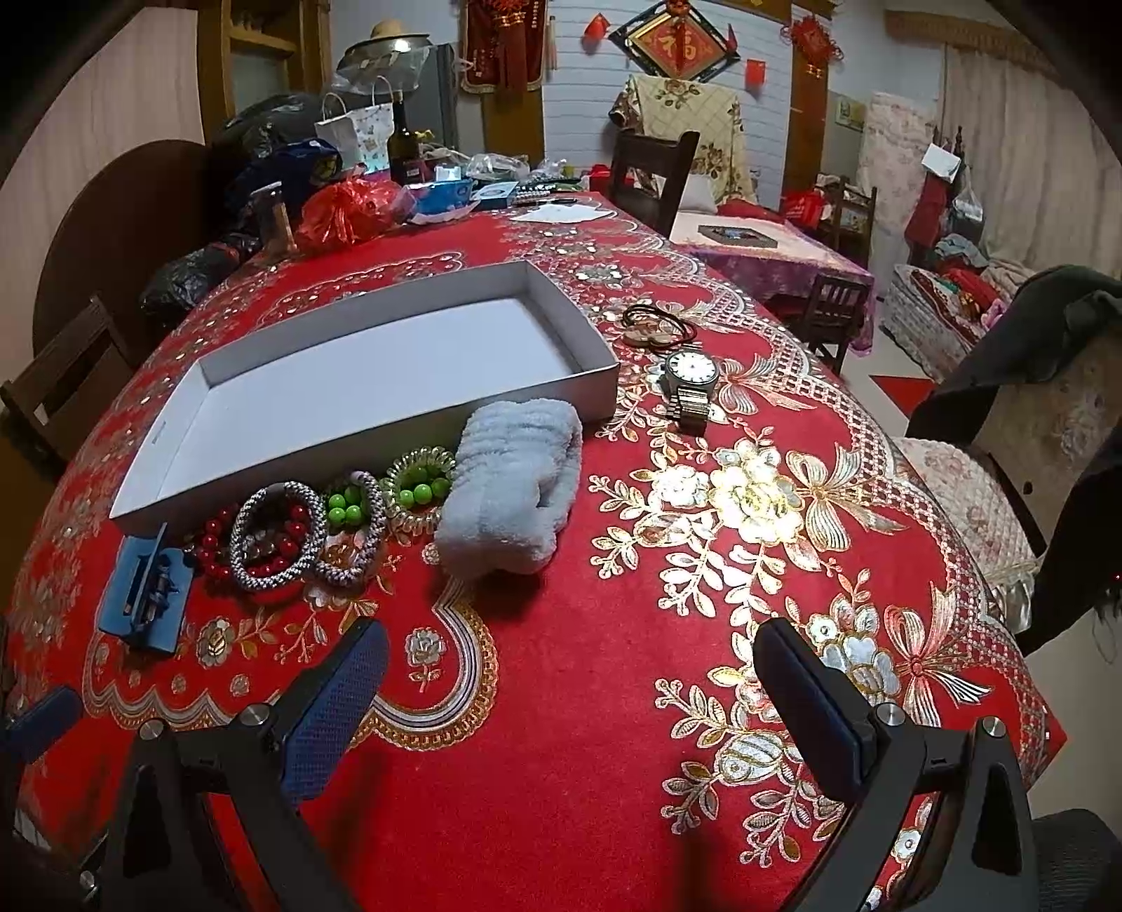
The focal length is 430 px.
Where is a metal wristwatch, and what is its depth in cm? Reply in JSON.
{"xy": [691, 379], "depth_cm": 25.1}
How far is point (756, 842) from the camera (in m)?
0.101
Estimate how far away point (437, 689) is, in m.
0.145
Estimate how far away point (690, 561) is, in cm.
18.0
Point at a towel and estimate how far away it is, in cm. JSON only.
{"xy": [512, 491], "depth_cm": 15.9}
